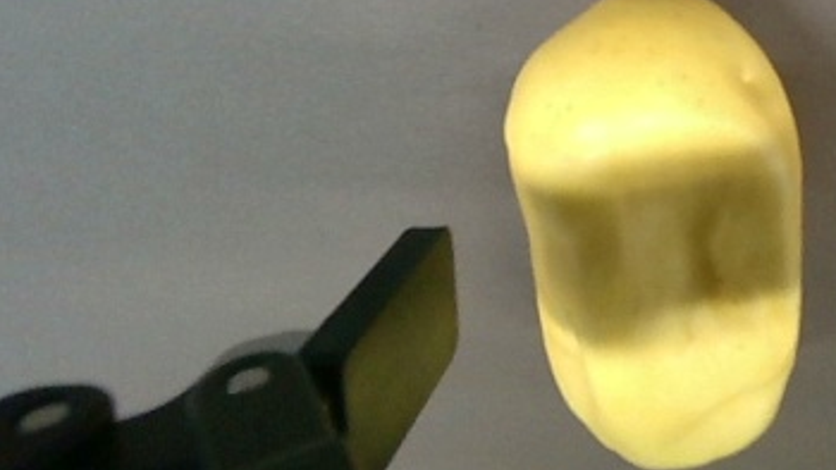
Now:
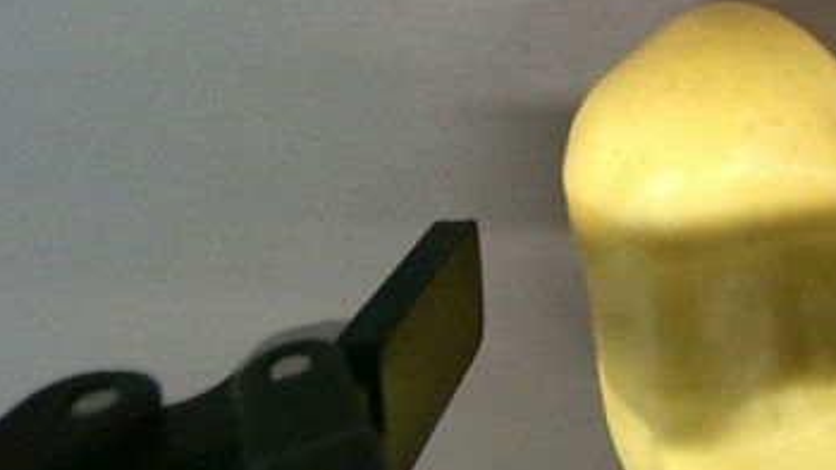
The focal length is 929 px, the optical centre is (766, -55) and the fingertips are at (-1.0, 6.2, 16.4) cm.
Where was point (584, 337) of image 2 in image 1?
[530, 285]
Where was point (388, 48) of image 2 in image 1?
[354, 29]
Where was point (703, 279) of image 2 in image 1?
[622, 212]
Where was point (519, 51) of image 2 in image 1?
[472, 30]
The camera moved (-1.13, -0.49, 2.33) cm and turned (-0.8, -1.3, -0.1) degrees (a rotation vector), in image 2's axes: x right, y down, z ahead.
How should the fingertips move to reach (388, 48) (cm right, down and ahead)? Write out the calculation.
In image 1: (354, 29)
Lens distortion: small
Corrected for the turn = (354, 29) rotated by (0.8, 1.3, 0.1) degrees = (379, 14)
Shift in y = 14 - 48 = -34 px
Pixels from centre = 14 - (-55) = 69 px
Depth = (focal length · move down - pixels from centre · move ahead) / shift = (929 · (-0.49) - 69 · 2.33) / (-34) = (-455.21 - 160.77) / (-34) = -615.98 / (-34) = 18.1 cm
Right of the camera = (x - centre x) · depth / focal length = (388 - 766) · 18.1 / 929 = -7.4 cm
Down from the camera = (y - centre y) · depth / focal length = (48 - (-55)) · 18.1 / 929 = 2.0 cm
From the fingertips = (right, down, depth) - fingertips = (-7.4, 2.0, 18.1) - (-1.0, 6.2, 16.4) = (-6.4, -4.2, 1.7) cm
Between the fingers? no
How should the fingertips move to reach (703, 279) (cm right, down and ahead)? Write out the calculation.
In image 1: (622, 212)
Lens distortion: small
Corrected for the turn = (622, 212) rotated by (0.8, 1.3, 0.1) degrees = (644, 197)
Shift in y = 197 - 279 = -82 px
Pixels from centre = 197 - (-55) = 252 px
Depth = (focal length · move down - pixels from centre · move ahead) / shift = (929 · (-0.49) - 252 · 2.33) / (-82) = (-455.21 - 587.16) / (-82) = -1042.37 / (-82) = 12.7 cm
Right of the camera = (x - centre x) · depth / focal length = (703 - 766) · 12.7 / 929 = -0.9 cm
Down from the camera = (y - centre y) · depth / focal length = (279 - (-55)) · 12.7 / 929 = 4.6 cm
From the fingertips = (right, down, depth) - fingertips = (-0.9, 4.6, 12.7) - (-1.0, 6.2, 16.4) = (0.1, -1.6, -3.7) cm
Between the fingers? no
